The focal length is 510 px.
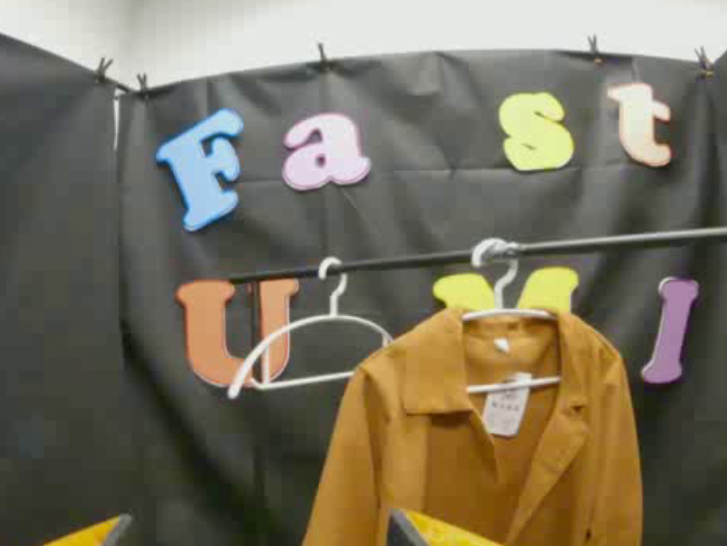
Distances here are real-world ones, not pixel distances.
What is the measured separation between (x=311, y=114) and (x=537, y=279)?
0.702 m

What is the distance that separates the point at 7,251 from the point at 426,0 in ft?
5.124

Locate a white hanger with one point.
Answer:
(510,274)

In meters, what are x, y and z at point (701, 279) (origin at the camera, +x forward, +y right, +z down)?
(1.000, 0.813, -0.001)

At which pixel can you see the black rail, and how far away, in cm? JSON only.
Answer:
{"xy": [566, 246], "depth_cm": 50.6}

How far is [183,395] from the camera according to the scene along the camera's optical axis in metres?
1.178

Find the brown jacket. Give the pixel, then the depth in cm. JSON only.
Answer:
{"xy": [480, 468], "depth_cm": 51.8}

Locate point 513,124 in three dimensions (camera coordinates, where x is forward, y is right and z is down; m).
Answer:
(1.129, 0.369, -0.402)

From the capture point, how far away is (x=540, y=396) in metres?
0.556

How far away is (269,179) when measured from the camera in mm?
1206

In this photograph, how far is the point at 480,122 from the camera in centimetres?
115.1

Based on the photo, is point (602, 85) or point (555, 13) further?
point (555, 13)

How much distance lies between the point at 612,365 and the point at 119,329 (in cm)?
110.6

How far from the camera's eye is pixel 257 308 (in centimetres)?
114.0

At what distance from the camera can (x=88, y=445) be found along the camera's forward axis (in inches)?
39.10

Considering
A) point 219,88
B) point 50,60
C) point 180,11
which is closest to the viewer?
point 50,60

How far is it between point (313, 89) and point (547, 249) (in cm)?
93.4

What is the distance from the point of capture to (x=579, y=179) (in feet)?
3.567

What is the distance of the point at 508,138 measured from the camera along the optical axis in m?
1.130

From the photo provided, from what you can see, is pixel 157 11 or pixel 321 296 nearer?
pixel 321 296
